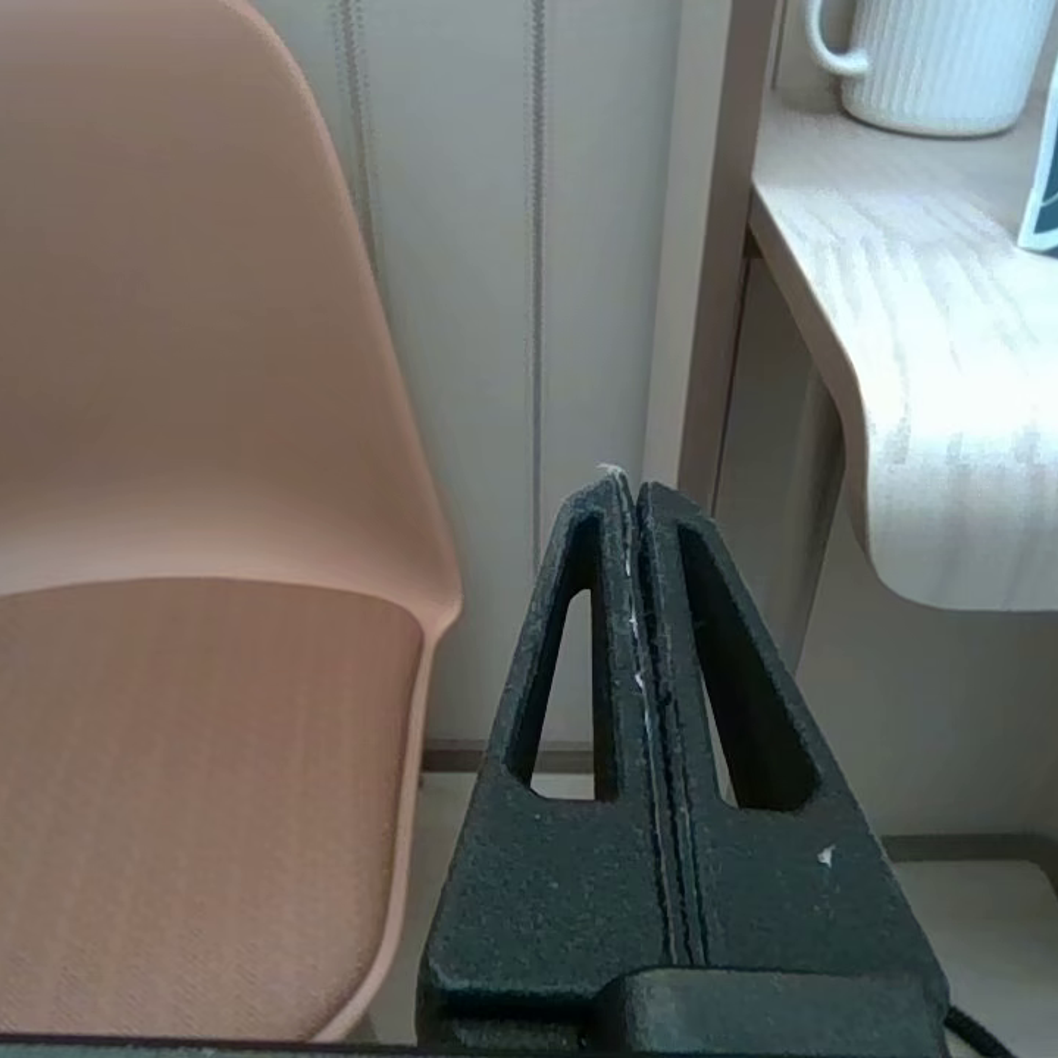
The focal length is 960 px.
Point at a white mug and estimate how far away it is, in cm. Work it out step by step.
Location: (935, 68)
Opposite edges: (825, 68), (1035, 68)
Size in the image = 1035 − 825 = 210 px
Physical size ≈ 9.8 cm
Depth = focal length × physical size ÷ size in the image = 960 × 9.8 ÷ 210 = 44.8 cm
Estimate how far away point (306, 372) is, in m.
0.55
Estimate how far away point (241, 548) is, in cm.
63.6
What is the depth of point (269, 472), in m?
0.61
